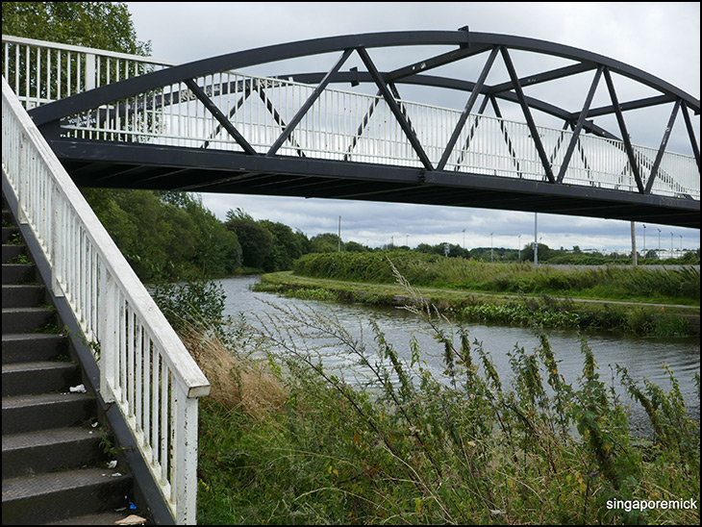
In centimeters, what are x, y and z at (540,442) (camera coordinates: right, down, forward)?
(148, 140, 465)

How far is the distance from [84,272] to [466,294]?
22.7 m

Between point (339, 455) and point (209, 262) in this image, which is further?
point (209, 262)

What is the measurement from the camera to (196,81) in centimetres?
956

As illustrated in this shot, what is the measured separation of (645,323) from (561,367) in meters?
7.79

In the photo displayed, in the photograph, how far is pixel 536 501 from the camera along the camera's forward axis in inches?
158

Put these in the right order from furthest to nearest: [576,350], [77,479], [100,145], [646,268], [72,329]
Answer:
[646,268], [576,350], [100,145], [72,329], [77,479]

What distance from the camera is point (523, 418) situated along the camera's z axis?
14.7ft

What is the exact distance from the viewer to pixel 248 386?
6.68 metres

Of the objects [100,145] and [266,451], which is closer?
[266,451]

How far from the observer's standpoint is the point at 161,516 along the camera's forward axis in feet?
11.2

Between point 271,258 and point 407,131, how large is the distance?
44.9m

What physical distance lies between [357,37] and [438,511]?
932cm

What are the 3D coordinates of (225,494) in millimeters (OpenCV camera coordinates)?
(-885, 1630, 4207)

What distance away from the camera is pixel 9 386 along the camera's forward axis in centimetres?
444

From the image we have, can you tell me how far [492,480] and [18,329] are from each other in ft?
13.0

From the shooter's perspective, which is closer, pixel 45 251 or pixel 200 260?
pixel 45 251

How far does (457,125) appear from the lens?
12.3 meters

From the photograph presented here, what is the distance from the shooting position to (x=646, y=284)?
2473cm

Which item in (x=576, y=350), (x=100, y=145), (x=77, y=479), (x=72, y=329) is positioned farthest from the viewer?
(x=576, y=350)

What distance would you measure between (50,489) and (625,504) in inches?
135

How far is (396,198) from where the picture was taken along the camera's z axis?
15.1 meters

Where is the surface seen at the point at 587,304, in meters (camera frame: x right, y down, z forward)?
(8.69, 1.50, 21.97)
